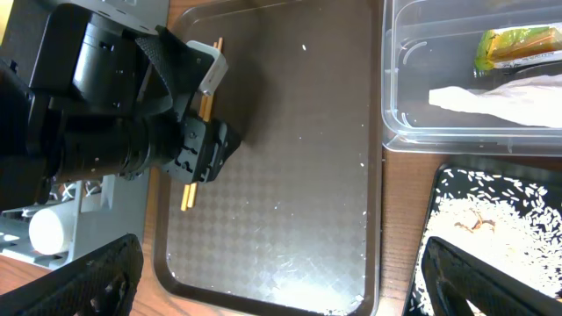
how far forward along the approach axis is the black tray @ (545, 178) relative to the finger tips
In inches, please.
About 6 in.

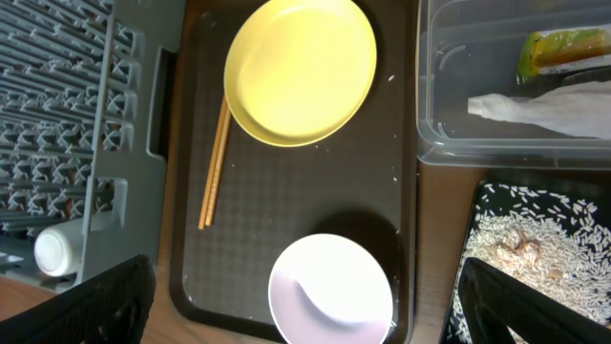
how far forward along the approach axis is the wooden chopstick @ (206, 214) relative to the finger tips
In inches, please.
About 10 in.

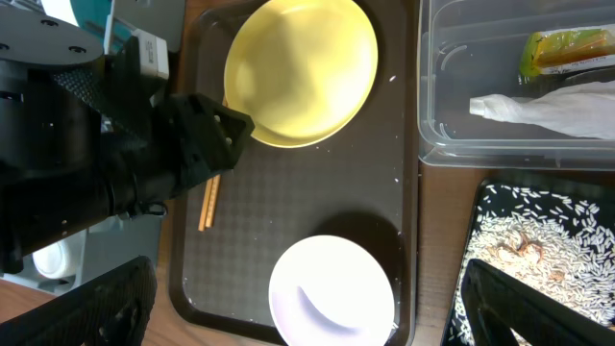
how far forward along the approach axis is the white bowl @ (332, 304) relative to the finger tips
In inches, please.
About 7 in.

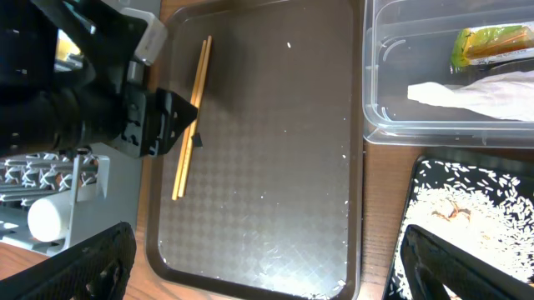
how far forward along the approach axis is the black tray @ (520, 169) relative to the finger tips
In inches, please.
About 6 in.

